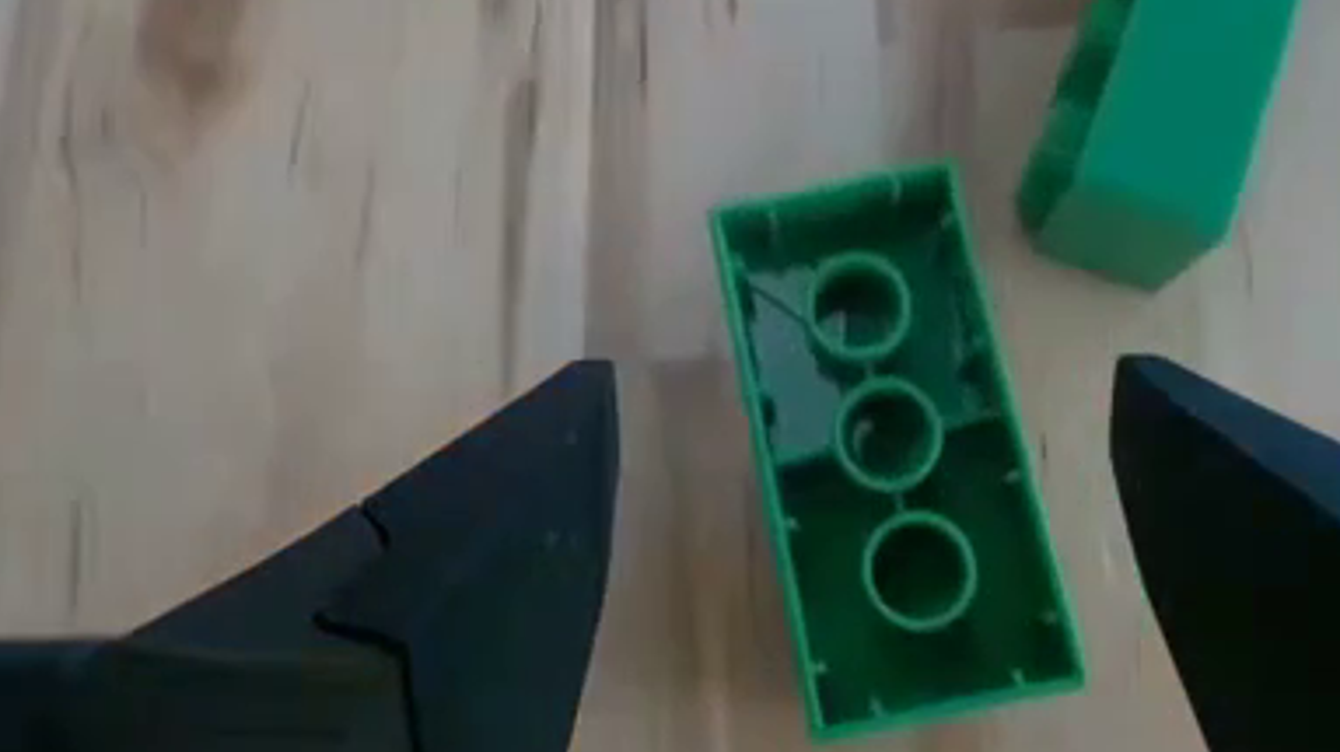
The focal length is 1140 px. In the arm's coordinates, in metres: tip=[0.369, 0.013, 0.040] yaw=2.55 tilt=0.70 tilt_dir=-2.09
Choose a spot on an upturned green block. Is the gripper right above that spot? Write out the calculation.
Upturned green block: at (893, 452)
Going straight down, the gripper lands at: (871, 443)
Gap right in the picture ≈ 0.003 m
Gap up in the picture ≈ -0.001 m
Picture right, in the arm's axes = (cos(yaw), sin(yaw)) = (cos(2.55), sin(2.55)) = (-0.830, 0.558)
Picture up, in the arm's axes = (-sin(yaw), cos(yaw)) = (-0.558, -0.830)
Move = gap right * picture right + gap up * picture up = 0.003 * (-0.830, 0.558) + (-0.001) * (-0.558, -0.830) = (-0.002, 0.003) m
Target = tip + move = (0.369, 0.013) + (-0.002, 0.003) = (0.367, 0.016) m
Distance to move = sqrt((-0.002)^2 + 0.003^2) = 0.004 m
Lined up (within 0.02 m)? 0.004 < 0.02, so yes
